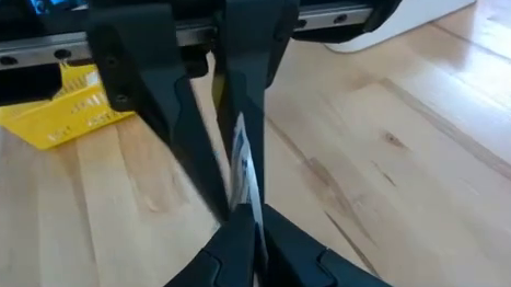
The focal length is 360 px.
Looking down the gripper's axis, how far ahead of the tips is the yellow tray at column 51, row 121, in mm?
254

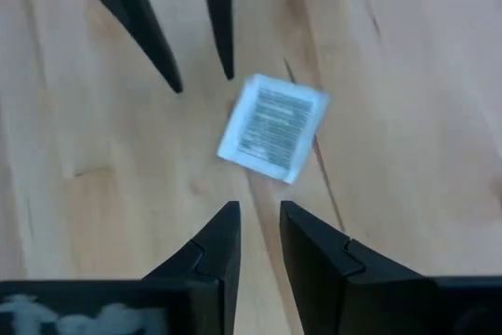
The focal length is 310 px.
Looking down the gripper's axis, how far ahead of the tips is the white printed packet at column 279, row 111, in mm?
89

